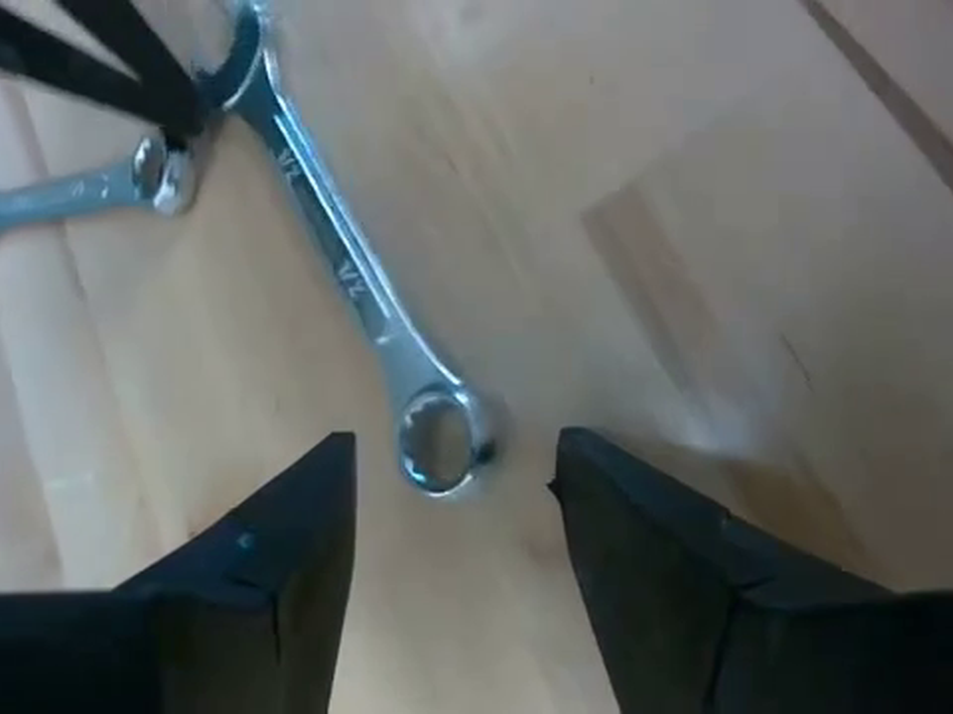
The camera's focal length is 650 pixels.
(1) What depth would a depth sensor at the camera report for the silver wrench at (443, 425)? No need to be exact.
Solution: 5 inches
